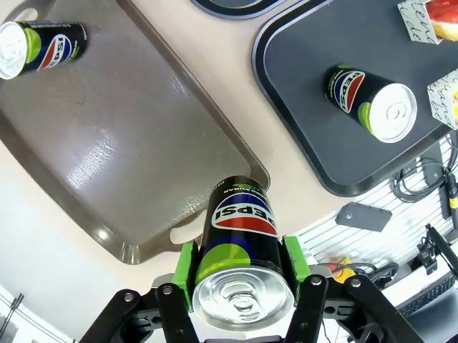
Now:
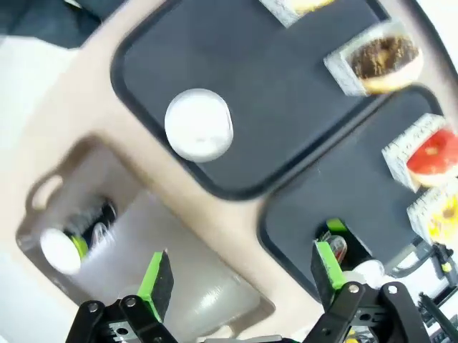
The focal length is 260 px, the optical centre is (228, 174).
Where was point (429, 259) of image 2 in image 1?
[437, 189]
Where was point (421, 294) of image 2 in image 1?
[428, 225]
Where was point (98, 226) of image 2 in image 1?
[61, 38]
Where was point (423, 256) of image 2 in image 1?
[432, 183]
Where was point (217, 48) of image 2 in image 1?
out of view
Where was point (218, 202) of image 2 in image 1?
[207, 24]
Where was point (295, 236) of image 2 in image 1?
[298, 81]
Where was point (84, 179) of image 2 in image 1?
[60, 10]
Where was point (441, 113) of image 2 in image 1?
out of view
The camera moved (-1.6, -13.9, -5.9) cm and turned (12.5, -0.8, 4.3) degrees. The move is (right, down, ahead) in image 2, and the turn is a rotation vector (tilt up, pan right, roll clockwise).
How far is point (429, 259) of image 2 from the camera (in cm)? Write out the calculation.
Same point in image 1: (437, 189)
Lens distortion: too large to triangulate
Estimated depth ≈ 57.5 cm
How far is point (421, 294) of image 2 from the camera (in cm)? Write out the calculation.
Same point in image 1: (428, 225)
Lens distortion: too large to triangulate
Estimated depth ≈ 51.8 cm
